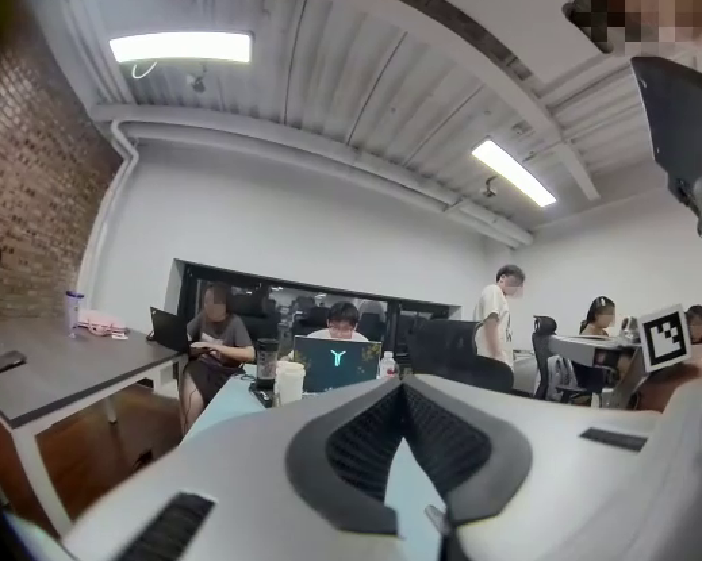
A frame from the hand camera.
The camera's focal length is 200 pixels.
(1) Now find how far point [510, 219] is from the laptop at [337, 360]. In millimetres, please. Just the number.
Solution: 3421
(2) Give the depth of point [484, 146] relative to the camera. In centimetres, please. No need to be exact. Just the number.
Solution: 107
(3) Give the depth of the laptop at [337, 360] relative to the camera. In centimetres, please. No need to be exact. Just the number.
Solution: 78
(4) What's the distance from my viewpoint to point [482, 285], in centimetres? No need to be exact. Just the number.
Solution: 283
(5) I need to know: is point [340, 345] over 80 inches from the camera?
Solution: no
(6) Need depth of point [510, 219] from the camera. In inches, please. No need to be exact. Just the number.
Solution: 102
